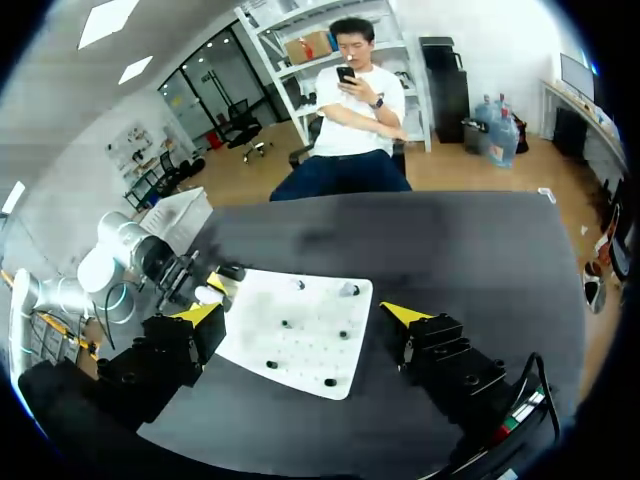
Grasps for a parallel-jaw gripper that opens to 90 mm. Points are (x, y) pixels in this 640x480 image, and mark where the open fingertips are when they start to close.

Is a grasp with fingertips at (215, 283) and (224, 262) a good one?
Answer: No

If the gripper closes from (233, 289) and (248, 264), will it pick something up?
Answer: Yes

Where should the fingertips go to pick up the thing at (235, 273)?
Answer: [[229, 284], [239, 265]]

